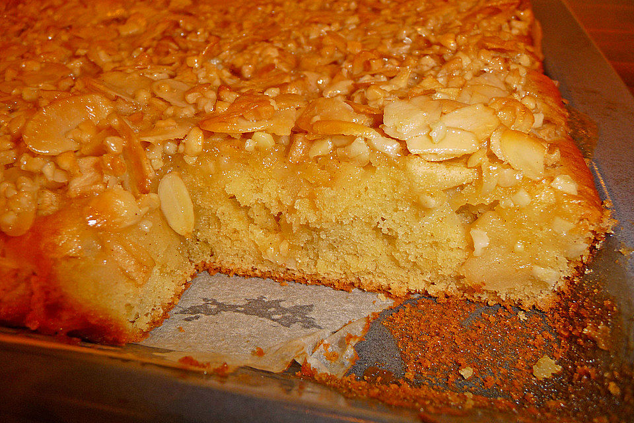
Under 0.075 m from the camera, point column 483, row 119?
no
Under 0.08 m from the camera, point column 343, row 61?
no
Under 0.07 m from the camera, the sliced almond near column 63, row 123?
no
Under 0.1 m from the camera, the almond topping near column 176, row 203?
no
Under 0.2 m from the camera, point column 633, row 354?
yes
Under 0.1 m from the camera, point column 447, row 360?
no
